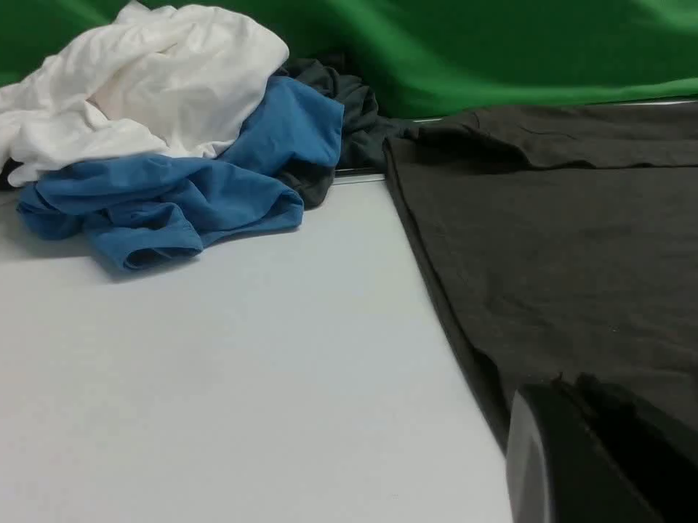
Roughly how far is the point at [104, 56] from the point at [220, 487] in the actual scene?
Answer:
34.5 cm
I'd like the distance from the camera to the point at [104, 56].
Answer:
48.5 cm
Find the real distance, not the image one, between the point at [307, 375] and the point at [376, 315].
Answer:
6.5 cm
